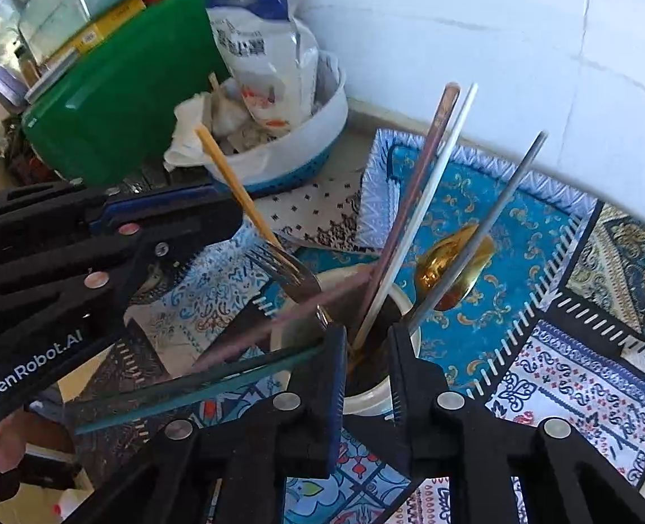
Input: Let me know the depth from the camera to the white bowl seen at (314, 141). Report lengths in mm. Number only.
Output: 327
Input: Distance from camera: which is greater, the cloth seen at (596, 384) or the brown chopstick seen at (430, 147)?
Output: cloth
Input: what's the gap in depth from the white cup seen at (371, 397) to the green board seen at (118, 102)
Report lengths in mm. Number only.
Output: 156
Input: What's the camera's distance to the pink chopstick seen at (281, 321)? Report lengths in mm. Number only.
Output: 221
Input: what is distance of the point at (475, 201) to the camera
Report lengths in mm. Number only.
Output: 323
